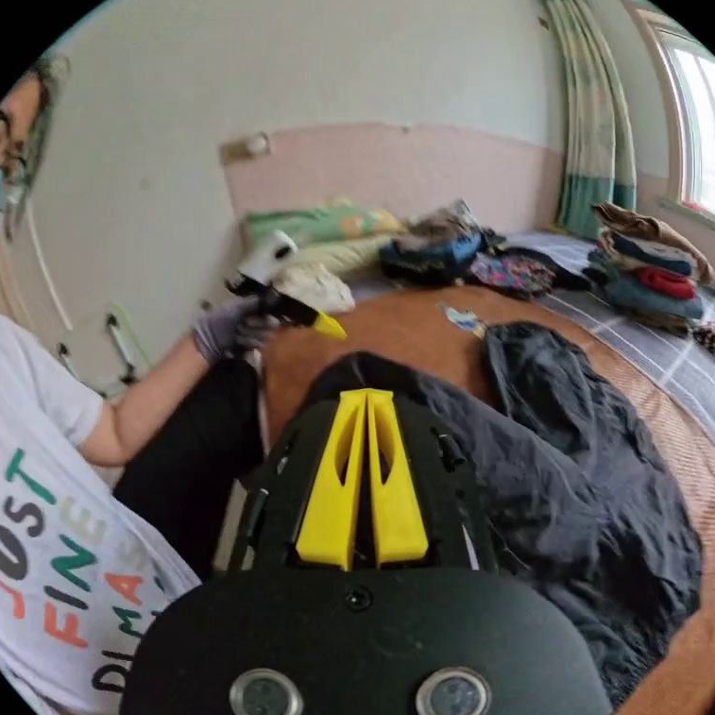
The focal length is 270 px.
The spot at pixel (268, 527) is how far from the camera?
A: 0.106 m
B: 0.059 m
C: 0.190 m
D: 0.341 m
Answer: B
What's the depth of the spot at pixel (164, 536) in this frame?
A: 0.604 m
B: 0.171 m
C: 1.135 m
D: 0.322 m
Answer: D
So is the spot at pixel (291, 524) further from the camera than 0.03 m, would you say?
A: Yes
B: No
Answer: A
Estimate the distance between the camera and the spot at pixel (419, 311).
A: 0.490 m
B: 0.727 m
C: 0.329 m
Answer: B
